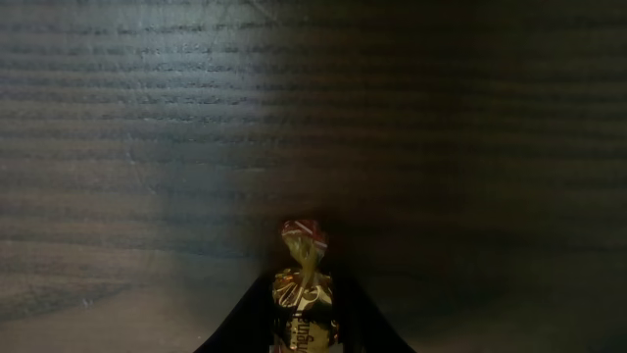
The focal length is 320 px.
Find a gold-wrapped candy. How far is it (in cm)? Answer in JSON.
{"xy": [306, 325], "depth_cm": 8.2}
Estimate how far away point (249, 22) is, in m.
0.068
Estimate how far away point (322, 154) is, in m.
0.079
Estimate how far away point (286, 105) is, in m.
0.075
